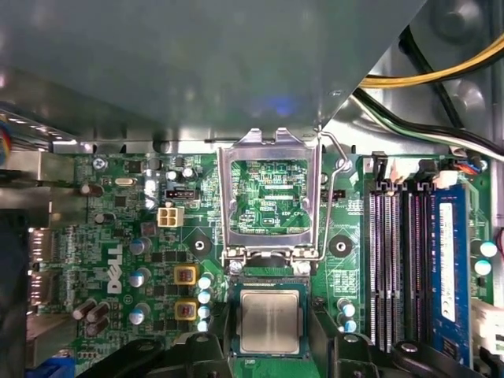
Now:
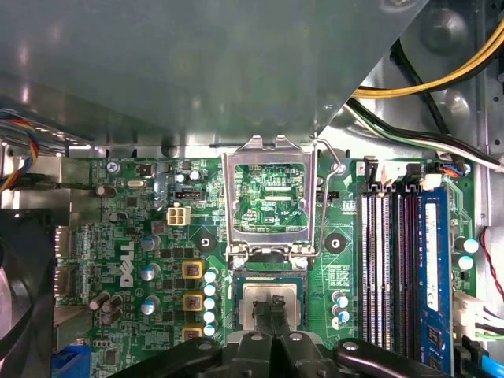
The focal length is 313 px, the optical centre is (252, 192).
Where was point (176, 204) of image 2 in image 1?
[167, 204]
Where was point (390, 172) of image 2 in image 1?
[401, 169]
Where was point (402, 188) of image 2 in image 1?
[414, 186]
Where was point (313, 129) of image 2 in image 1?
[317, 121]
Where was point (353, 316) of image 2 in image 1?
[359, 326]
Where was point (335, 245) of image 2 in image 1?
[340, 248]
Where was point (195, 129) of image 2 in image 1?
[189, 123]
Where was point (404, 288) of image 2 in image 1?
[415, 295]
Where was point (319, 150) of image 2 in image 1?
[323, 146]
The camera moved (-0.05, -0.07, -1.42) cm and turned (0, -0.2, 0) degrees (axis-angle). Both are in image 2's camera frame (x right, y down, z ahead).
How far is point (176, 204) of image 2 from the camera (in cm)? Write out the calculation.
Match in image 1: (167, 204)
Lens distortion: small
Corrected for the turn = (167, 204) rotated by (0, 0.2, 0) degrees = (168, 204)
Parallax in x = 168 - 176 = -8 px, too small to triangulate
Depth by eye ≈ 18.1 cm
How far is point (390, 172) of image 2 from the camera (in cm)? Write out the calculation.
Match in image 1: (401, 169)
Lens distortion: small
Corrected for the turn = (401, 169) rotated by (0, 0.2, 0) degrees = (402, 169)
Parallax in x = 402 - 390 = 12 px
Pixels from centre = 402 - 252 = 150 px
Depth = (focal length × move right - pixels from centre × move ahead) / parallax = (313 × (-0.05) - 150 × (-1.42)) / 12 = (-15.65 - (-213)) / 12 = 197.35 / 12 = 16.4 cm
